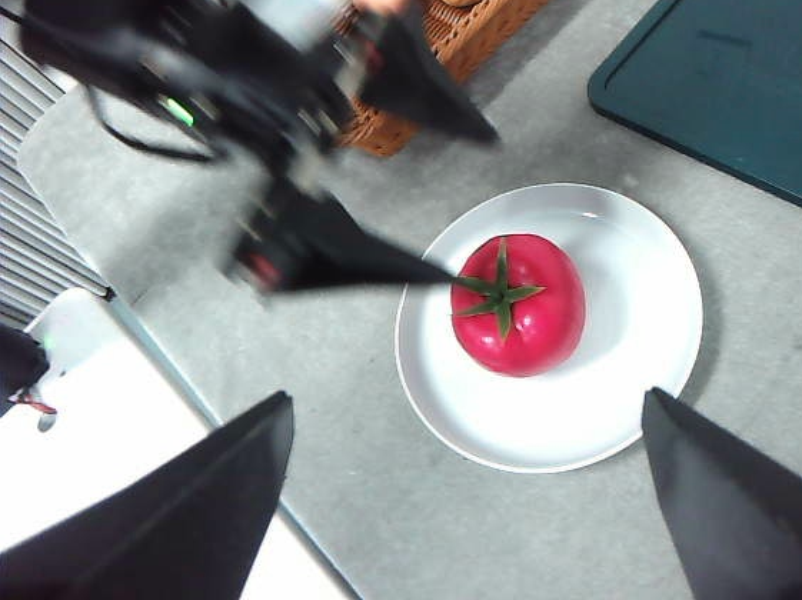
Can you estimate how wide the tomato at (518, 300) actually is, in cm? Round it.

About 7 centimeters.

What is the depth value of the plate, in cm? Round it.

The camera is 36 centimeters from the plate.

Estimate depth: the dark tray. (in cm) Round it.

Looks like 43 centimeters.

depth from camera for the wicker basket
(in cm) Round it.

The camera is 46 centimeters from the wicker basket.

